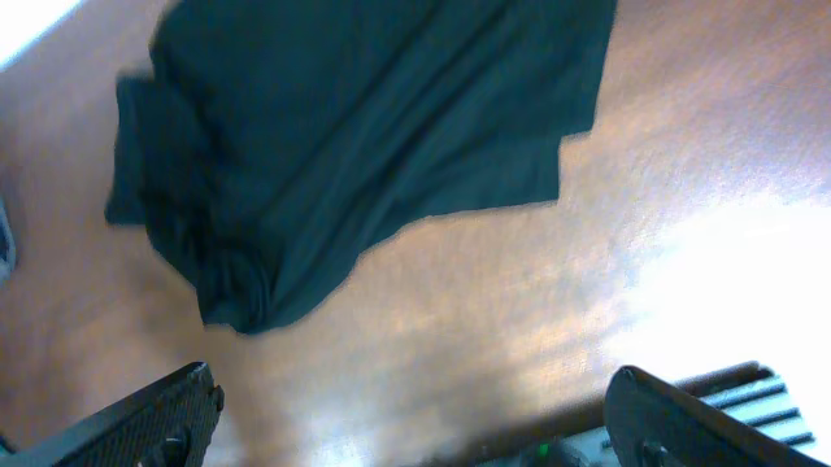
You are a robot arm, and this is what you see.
<question>Which way should I jog the tool to line it up with the black garment at (333, 118), left or right?</question>
<answer>left</answer>
<question>gripper pushed 19 cm where it points... still short of the black garment at (333, 118)? Reply YES or NO.</question>
<answer>YES</answer>
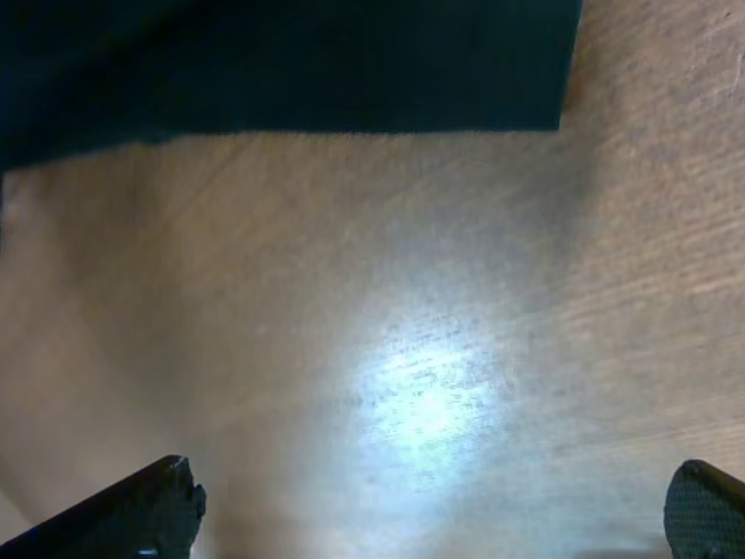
<question>Which way should I jog the tool to line it up with the black garment at (54, 79), left or right?</question>
<answer>left</answer>
<question>gripper pushed 28 cm where it points... still short of the black garment at (54, 79)? Reply YES or NO.</question>
<answer>NO</answer>
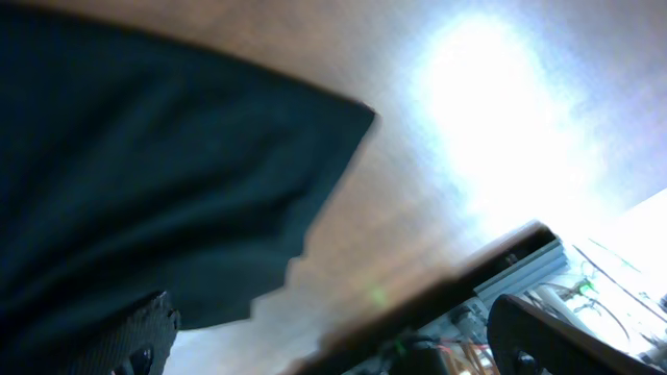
<question>Which way should I jog the tool to line it up with the black garment at (177, 152), left or right?</question>
<answer>left</answer>
<question>gripper pushed 20 cm where it points... still short of the black garment at (177, 152)? Reply YES or NO.</question>
<answer>NO</answer>
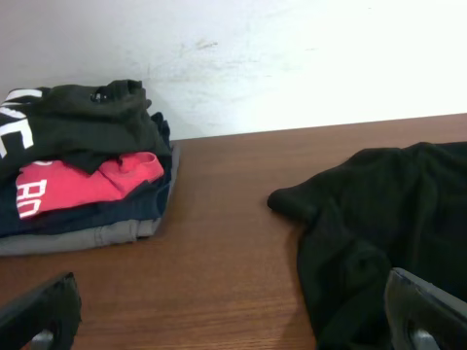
<question>Which way should I jog the tool to line it up with the black garment at (433, 207), left or right?</question>
<answer>right</answer>
<question>gripper pushed 10 cm where it points... still short of the black garment at (433, 207)? Reply YES or NO.</question>
<answer>YES</answer>
